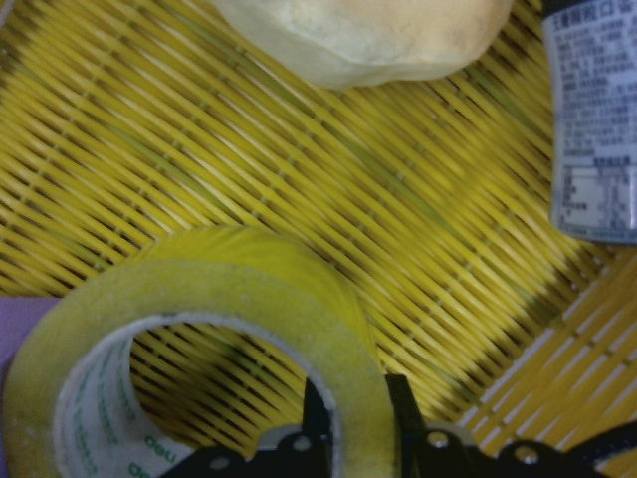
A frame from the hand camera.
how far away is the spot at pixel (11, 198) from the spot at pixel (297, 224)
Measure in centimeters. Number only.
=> 10.2
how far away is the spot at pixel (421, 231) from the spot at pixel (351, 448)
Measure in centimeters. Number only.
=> 7.9
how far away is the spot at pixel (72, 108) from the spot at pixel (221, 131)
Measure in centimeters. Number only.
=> 5.1
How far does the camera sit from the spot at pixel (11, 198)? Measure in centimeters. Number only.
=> 16.3
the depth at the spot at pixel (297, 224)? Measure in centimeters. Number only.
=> 16.5
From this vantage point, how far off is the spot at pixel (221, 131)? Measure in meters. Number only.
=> 0.158
